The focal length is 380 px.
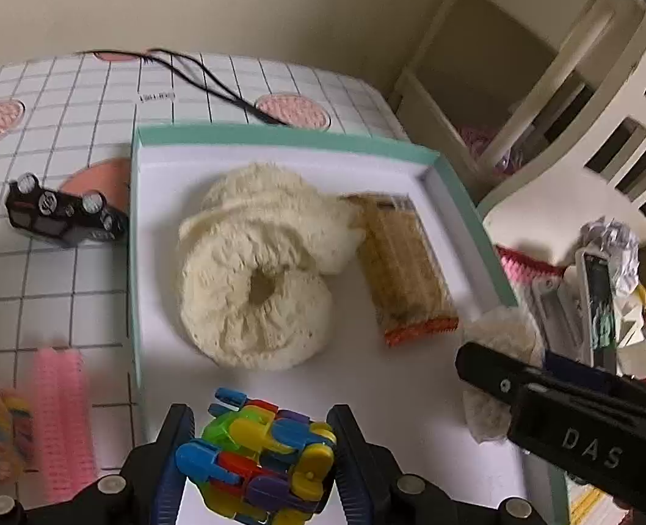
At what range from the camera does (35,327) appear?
0.142 meters

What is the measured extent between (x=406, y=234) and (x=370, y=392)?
0.096 meters

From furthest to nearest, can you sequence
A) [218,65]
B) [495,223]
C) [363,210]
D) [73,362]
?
[218,65], [495,223], [363,210], [73,362]

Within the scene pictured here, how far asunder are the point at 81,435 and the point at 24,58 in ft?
1.464

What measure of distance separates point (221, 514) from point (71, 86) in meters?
0.332

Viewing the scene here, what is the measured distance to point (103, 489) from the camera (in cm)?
6.1

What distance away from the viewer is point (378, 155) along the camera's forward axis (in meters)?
0.281

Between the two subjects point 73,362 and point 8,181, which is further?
point 8,181

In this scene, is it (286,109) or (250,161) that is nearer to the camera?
(250,161)

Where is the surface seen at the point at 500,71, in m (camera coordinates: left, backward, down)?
(-0.286, -0.486, -0.304)

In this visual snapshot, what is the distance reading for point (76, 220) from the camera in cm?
15.4

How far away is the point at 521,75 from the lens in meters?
0.500

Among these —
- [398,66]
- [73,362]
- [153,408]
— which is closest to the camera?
[73,362]

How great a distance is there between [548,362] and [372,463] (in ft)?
0.517

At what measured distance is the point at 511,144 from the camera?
325mm

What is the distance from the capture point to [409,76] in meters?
0.458

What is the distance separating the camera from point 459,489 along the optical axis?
0.582 ft

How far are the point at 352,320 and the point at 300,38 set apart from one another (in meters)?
0.376

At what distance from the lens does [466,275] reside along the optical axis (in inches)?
10.63

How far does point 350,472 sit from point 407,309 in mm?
128

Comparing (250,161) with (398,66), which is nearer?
(250,161)

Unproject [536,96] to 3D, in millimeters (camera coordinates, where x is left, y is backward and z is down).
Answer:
(-201, -283, -158)

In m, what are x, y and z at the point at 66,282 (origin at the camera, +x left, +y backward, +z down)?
(0.131, -0.161, 0.007)
